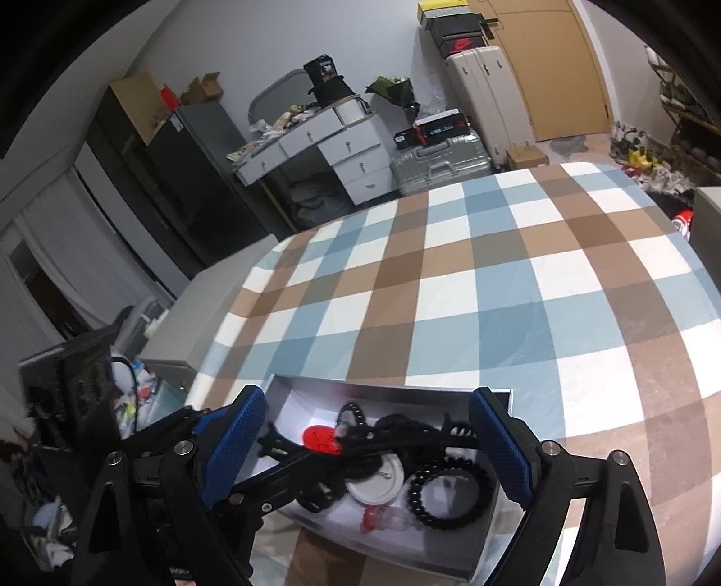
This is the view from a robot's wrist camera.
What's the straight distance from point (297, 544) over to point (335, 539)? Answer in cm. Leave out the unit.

10.2

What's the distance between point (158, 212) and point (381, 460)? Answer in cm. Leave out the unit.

278.5

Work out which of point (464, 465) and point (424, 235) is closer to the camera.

point (464, 465)

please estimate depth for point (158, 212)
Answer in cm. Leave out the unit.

189.4

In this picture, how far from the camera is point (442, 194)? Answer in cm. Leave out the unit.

44.5

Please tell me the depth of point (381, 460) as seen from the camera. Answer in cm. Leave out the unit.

15.8

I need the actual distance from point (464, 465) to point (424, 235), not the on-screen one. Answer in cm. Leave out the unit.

31.2

